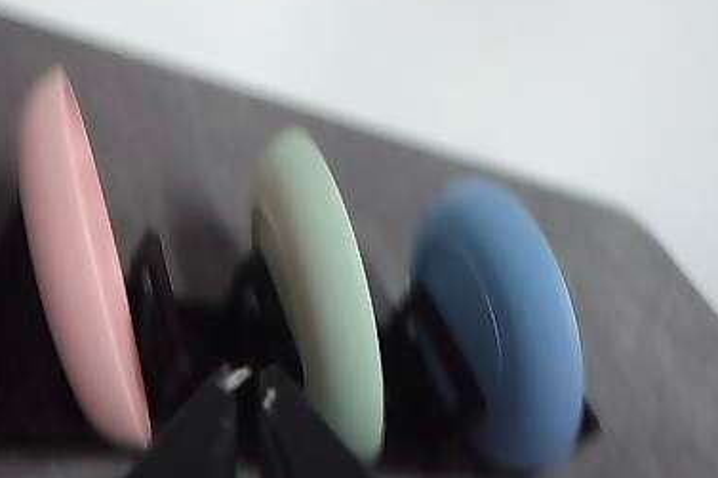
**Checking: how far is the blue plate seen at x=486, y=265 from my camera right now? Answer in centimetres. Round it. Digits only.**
51

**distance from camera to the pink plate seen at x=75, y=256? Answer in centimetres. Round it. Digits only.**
35

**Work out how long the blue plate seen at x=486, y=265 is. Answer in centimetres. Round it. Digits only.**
18

